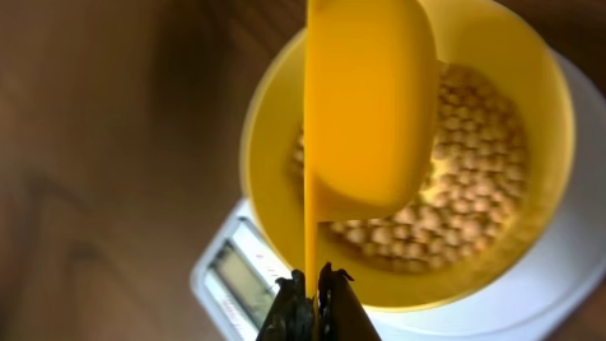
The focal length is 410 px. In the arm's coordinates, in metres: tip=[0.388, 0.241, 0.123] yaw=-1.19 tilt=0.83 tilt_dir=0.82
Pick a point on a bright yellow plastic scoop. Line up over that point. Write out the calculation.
Bright yellow plastic scoop: at (368, 96)
Where the gripper would land: (369, 309)
Offset right in the image ≈ 0.020 m
Offset up in the image ≈ 0.048 m
Image right, in the arm's axes = (cos(yaw), sin(yaw)) = (cos(-1.19), sin(-1.19)) = (0.372, -0.928)
Image up, in the arm's axes = (-sin(yaw), cos(yaw)) = (0.928, 0.372)
Move = offset right × image right + offset up × image up = 0.020 × (0.372, -0.928) + 0.048 × (0.928, 0.372) = (0.052, -0.001) m
New position = tip + move = (0.388, 0.241) + (0.052, -0.001) = (0.440, 0.240) m
Length of the move = √(0.052² + (-0.001)²) = 0.052 m
Lined up before the move (within 0.02 m)? 0.052 ≥ 0.02, so no
